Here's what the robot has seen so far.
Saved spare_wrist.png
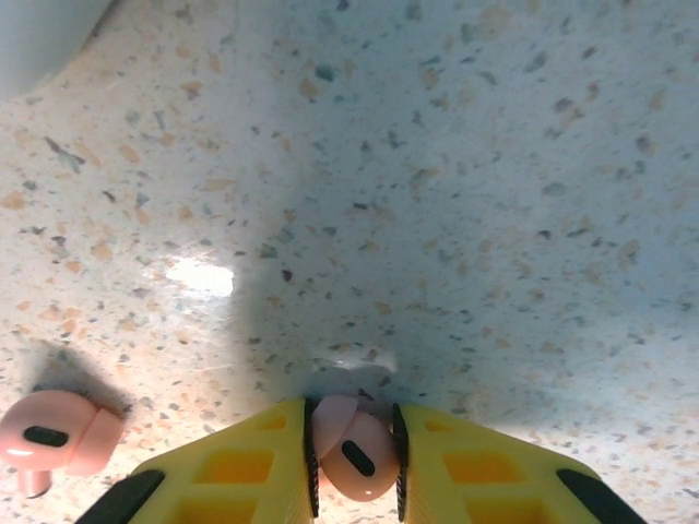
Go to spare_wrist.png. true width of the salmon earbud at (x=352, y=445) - 0.6 inches
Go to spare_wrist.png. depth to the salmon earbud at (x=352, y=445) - 3.1 inches
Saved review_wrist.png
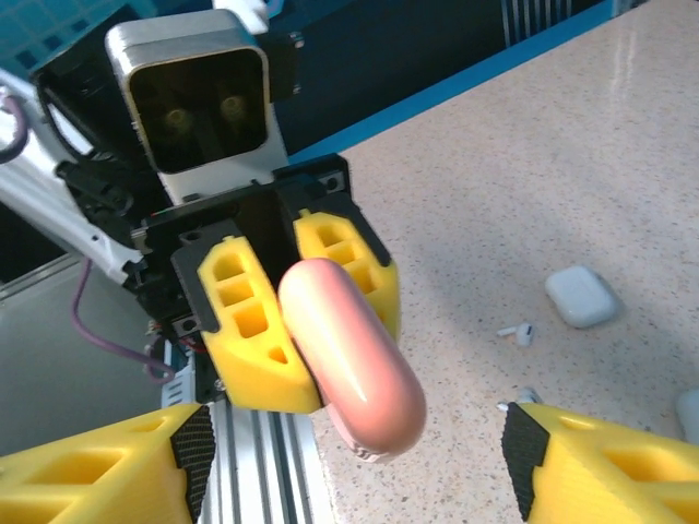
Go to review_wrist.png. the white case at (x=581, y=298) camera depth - 14.9 inches
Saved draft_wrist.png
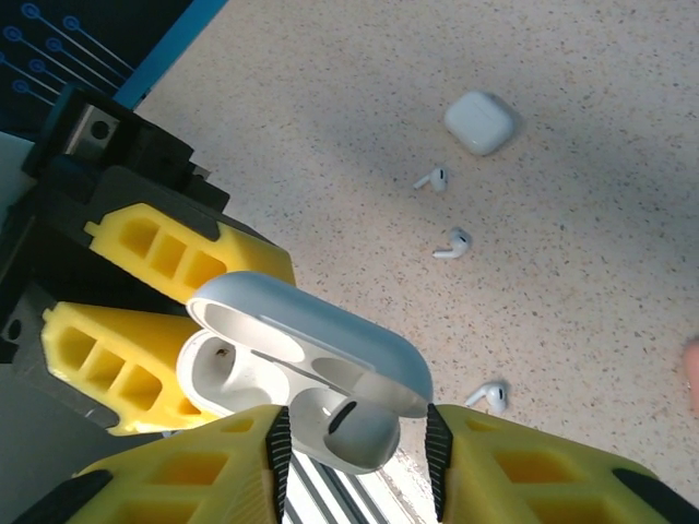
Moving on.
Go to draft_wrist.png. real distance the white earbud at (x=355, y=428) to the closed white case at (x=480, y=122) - 13.3 inches
